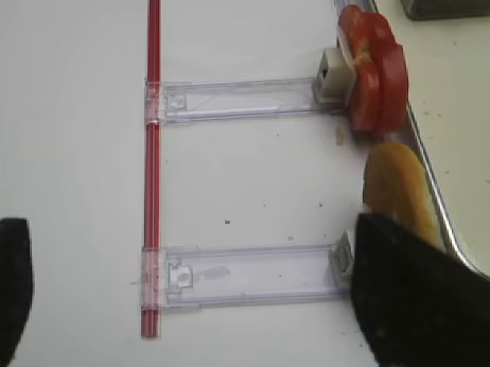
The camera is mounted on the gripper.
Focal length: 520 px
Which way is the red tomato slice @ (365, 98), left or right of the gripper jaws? Right
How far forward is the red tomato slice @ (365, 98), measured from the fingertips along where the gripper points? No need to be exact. About 22 centimeters
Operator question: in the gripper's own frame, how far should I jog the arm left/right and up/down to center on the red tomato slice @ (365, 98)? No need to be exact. Right 12 centimeters and down 3 centimeters
